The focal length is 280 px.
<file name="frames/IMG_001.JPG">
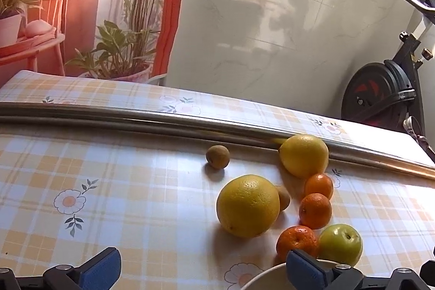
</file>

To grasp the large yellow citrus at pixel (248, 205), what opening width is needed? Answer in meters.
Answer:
0.054
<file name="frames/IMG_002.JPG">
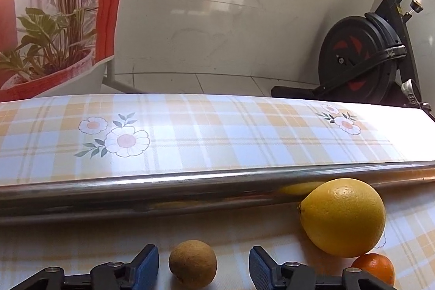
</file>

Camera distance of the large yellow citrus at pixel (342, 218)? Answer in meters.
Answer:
0.165
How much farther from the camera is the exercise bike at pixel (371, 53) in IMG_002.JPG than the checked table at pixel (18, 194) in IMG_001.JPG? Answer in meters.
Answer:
0.677
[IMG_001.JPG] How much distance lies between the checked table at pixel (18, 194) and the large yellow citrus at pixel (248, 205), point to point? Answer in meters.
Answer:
0.221
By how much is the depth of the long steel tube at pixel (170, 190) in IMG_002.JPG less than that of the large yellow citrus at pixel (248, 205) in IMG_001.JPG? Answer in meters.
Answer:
0.055
